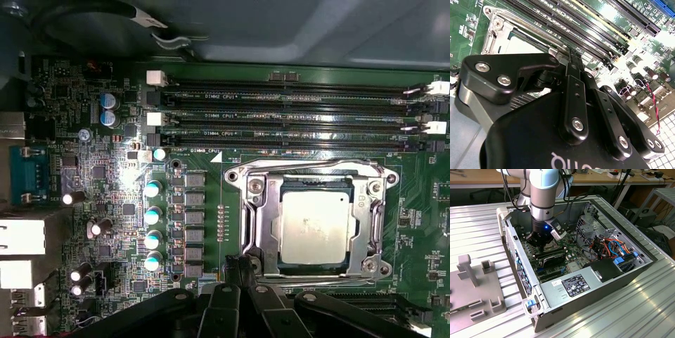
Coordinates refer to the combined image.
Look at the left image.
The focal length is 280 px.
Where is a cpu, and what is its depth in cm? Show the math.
Position in the image: (315, 228)
Endpoints: (317, 191), (317, 264)
Size in the image = 264 − 191 = 73 px
Physical size ≈ 4.3 cm
Depth = focal length × physical size ÷ size in the image = 280 × 4.3 ÷ 73 = 16.5 cm
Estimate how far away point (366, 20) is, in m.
0.108
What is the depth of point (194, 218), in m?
0.156
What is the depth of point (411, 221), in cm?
17.1
